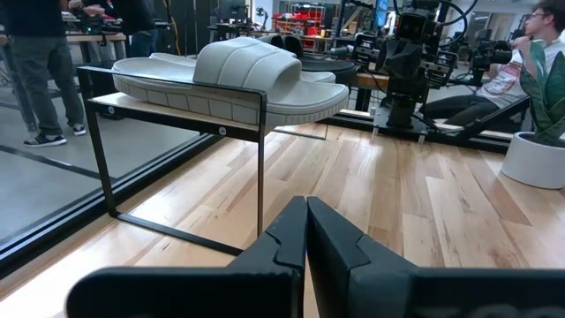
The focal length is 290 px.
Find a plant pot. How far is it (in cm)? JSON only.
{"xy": [534, 160], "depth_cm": 49.5}
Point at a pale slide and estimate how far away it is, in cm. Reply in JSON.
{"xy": [242, 63], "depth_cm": 24.9}
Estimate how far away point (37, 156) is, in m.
2.309
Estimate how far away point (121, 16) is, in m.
2.558
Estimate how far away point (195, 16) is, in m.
4.364
